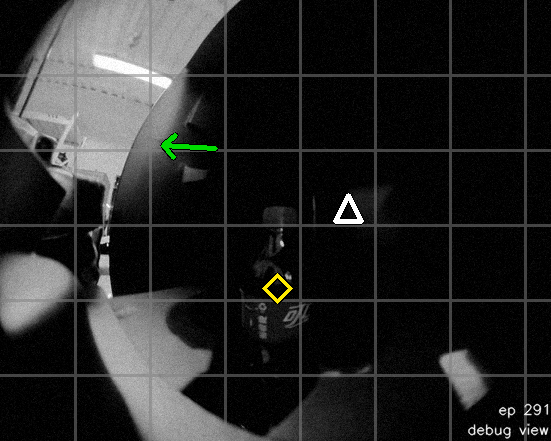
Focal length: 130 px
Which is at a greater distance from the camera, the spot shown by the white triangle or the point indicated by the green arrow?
the spot shown by the white triangle
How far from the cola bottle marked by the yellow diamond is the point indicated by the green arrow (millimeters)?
around 144 mm
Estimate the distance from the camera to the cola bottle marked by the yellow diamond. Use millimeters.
around 72 mm
